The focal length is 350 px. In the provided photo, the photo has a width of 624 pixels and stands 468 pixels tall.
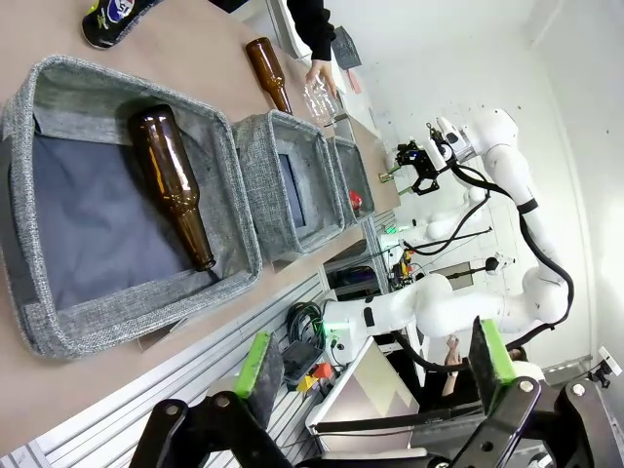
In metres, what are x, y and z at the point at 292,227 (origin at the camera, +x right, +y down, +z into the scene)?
(-0.029, -0.017, 0.499)

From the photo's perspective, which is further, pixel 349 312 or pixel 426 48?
pixel 426 48

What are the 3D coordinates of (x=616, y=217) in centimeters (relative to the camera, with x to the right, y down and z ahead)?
(258.0, -18.2, 218.9)

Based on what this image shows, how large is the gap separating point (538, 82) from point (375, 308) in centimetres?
316.3

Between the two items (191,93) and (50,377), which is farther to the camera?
(191,93)

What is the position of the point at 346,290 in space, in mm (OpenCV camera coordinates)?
(244, 361, 2490)

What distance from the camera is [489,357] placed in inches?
4.21

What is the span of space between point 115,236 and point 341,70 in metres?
2.05

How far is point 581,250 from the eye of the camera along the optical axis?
2.91 meters

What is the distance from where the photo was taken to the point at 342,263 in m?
2.18

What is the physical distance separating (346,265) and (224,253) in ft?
5.80

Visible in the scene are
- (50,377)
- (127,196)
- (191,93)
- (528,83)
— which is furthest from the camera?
(528,83)

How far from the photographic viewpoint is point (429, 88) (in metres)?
3.15

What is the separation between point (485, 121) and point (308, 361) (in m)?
0.67

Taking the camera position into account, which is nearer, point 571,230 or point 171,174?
point 171,174

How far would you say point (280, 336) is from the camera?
835mm

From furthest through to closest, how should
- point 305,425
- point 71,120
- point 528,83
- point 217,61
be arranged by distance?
1. point 528,83
2. point 305,425
3. point 217,61
4. point 71,120

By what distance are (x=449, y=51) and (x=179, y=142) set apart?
3467mm

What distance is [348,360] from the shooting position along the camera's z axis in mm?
1026

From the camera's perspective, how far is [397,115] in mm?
3350

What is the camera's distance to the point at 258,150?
0.49 m

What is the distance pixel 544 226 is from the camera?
70.4cm

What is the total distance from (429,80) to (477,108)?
0.55m
